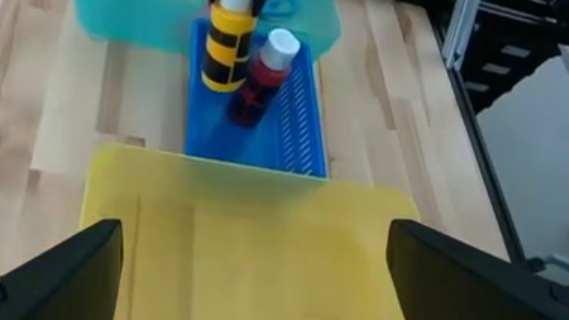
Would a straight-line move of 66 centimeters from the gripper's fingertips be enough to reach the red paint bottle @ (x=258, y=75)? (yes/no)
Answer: Yes.
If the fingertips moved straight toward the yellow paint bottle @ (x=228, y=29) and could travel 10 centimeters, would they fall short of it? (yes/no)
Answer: Yes.
